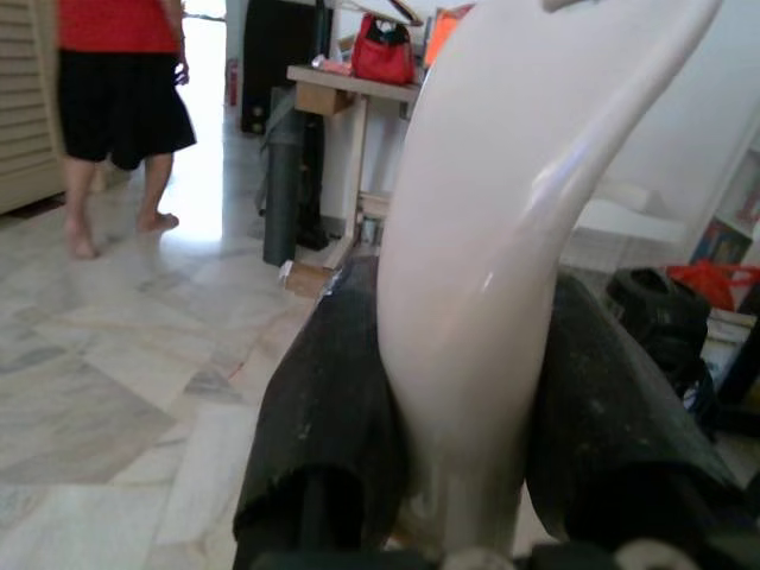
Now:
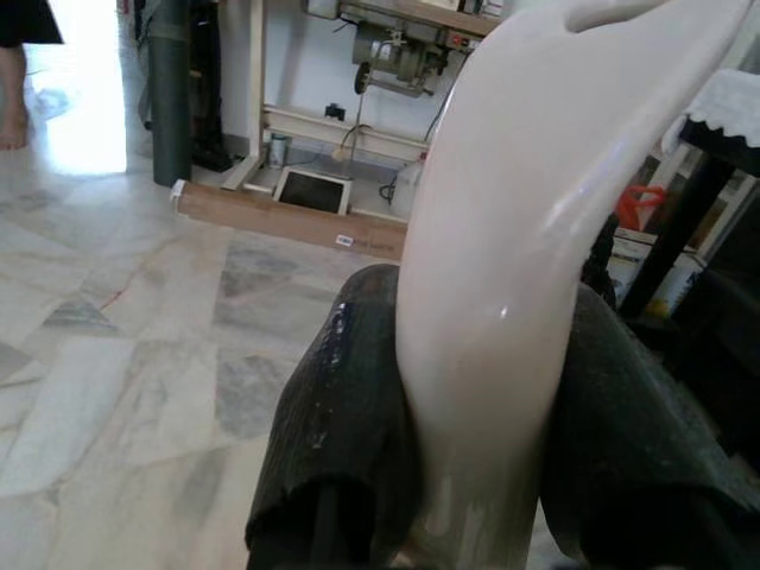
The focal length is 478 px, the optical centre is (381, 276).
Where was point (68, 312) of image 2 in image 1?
[202, 381]
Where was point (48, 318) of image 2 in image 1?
[187, 386]
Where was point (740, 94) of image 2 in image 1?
out of view
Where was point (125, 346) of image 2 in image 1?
[249, 412]
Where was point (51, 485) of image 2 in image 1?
[200, 537]
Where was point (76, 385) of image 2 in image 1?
[213, 447]
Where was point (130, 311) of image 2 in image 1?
[251, 381]
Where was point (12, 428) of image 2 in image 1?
[166, 482]
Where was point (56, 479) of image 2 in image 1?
[202, 531]
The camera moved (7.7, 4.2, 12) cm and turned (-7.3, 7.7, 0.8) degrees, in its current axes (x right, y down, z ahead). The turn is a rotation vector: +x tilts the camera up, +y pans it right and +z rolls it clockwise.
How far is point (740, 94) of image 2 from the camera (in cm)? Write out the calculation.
Same point in image 1: out of view, so can't triangulate
Estimated depth ≈ 95.8 cm
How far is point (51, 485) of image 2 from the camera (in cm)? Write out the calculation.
Same point in image 1: (200, 537)
Lens distortion: small
Corrected for the turn = (200, 537) rotated by (7.3, -7.7, -0.8) degrees = (139, 478)
Parallax in x = 139 − 51 = 88 px
Pixels from centre = 139 − 381 = -242 px
Depth = (focal length × move right − pixels from centre × move ahead) / parallax = (478 × 7.7 − (-242) × 12) / 88 = (3680.6 − (-2904)) / 88 = 6584.6 / 88 = 74.8 cm
